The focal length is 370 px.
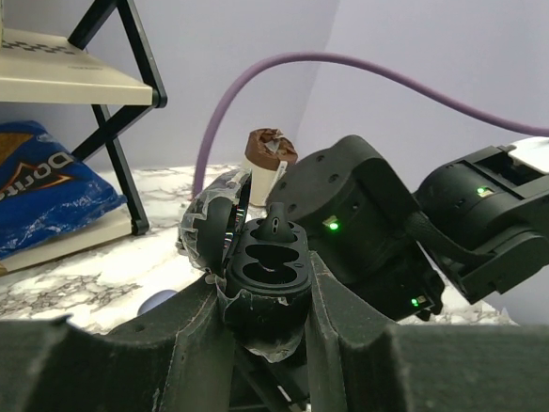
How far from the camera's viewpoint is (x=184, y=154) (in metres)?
0.85

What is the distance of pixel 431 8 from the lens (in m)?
0.75

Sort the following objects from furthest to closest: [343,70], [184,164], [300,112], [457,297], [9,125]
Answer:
[300,112] → [343,70] → [184,164] → [457,297] → [9,125]

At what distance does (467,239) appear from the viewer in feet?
0.68

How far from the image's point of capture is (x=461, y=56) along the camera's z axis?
71.8cm

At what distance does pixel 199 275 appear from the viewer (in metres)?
0.54

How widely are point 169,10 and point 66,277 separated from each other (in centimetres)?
48.9

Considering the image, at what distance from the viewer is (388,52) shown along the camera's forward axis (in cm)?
82.8

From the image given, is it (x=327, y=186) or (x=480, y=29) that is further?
(x=480, y=29)

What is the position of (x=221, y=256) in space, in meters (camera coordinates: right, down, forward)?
(-0.013, 0.012, 0.091)

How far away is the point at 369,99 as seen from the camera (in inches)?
34.57

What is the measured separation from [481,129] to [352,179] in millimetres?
654

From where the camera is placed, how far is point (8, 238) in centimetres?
42.7

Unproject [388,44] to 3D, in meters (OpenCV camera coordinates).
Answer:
(0.258, -0.364, 0.825)

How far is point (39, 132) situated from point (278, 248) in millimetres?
583

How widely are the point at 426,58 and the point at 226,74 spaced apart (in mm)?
429

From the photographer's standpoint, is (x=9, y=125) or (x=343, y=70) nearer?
(x=9, y=125)

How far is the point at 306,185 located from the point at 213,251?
0.383 feet

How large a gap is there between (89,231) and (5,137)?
20.6 centimetres

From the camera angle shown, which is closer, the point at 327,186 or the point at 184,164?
the point at 327,186

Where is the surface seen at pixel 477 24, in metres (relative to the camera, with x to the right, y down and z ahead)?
(0.387, -0.345, 0.690)

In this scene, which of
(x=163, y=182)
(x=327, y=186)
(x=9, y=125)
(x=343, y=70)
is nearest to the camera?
(x=327, y=186)

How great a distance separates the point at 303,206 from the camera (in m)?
0.19
